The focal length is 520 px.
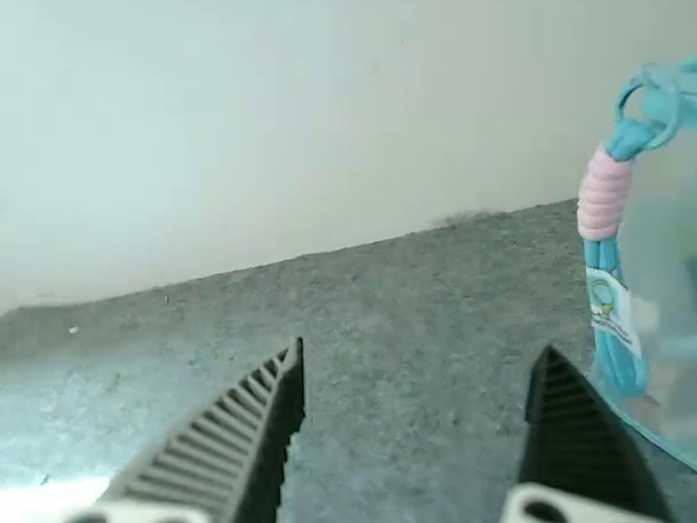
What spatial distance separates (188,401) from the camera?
40.2 cm

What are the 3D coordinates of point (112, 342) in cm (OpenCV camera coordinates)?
(-21.9, 7.6, 48.2)

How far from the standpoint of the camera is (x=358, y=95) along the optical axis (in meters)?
0.44

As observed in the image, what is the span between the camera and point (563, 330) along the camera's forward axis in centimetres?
37.0

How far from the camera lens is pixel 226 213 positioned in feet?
1.71

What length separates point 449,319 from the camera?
0.40 meters

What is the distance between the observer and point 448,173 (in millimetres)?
486

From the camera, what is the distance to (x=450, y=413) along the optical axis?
338 mm

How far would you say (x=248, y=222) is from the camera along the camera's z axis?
0.53 metres

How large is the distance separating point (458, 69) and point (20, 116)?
385 mm

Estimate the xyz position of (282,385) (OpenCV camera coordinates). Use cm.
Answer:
(-1.4, 2.6, 10.9)

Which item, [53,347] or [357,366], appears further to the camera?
[53,347]

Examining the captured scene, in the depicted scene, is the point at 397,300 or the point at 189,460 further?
the point at 397,300

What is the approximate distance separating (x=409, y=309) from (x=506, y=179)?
0.547 feet

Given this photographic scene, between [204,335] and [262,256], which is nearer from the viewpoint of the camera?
[204,335]

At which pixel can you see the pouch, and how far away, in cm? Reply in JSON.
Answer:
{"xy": [663, 271], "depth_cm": 39.0}

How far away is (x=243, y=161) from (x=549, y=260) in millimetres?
286

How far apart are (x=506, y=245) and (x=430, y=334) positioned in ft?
0.40
